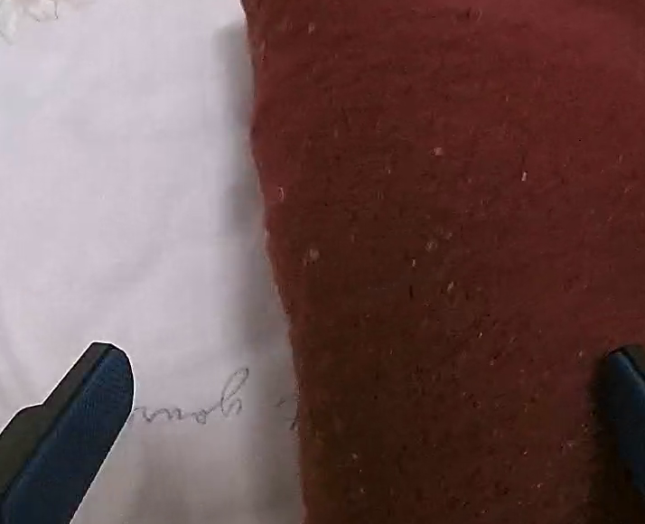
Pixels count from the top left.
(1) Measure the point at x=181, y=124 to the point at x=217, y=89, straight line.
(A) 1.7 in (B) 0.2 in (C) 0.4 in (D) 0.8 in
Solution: D
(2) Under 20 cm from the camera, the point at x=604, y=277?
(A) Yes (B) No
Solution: A
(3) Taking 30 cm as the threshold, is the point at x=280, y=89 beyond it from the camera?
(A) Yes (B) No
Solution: B
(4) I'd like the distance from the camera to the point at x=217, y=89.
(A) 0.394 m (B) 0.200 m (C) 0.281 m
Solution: B
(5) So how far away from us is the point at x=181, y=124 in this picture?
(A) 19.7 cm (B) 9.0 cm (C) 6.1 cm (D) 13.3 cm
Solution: A
